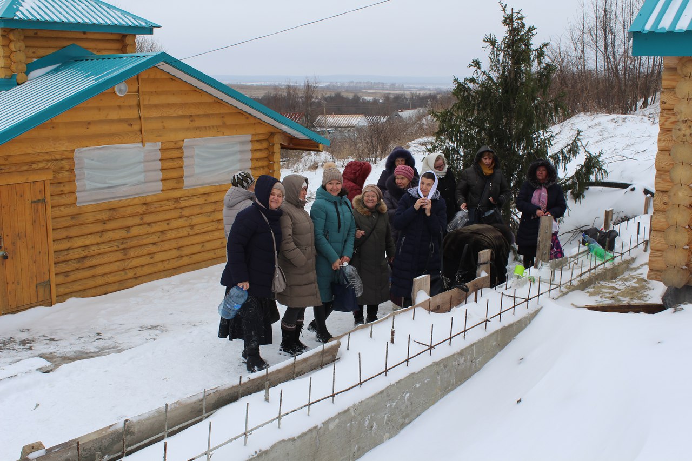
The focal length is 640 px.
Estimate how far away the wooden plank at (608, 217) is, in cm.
884.4
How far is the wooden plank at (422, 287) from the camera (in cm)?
580.5
